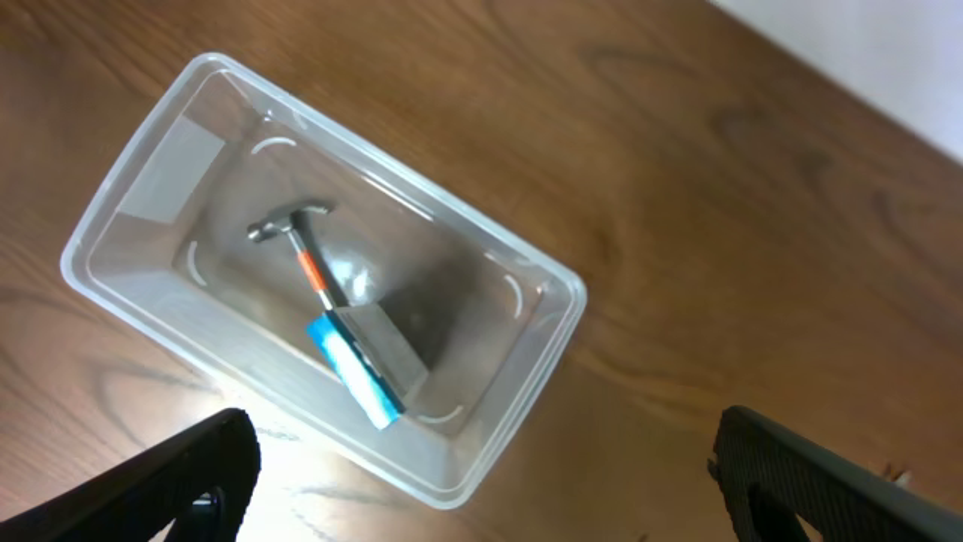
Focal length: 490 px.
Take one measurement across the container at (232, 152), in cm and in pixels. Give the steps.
Actual span ≈ 31.8 cm
Edge pixels: (121, 155), (529, 407)
Span in the image = sqrt((529 - 121)^2 + (407 - 155)^2) = 480 px
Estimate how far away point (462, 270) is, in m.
0.430
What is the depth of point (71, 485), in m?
0.408
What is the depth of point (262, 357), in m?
0.419
